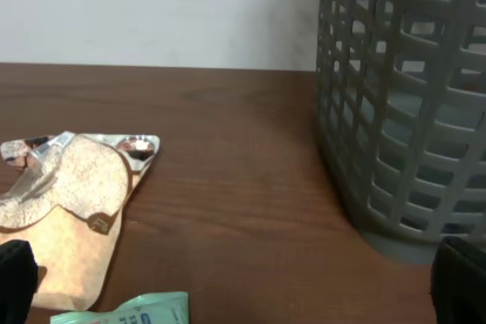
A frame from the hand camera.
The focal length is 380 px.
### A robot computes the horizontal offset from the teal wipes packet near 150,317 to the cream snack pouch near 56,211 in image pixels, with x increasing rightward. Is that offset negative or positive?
Negative.

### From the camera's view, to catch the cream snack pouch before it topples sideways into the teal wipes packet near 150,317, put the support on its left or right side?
Right.

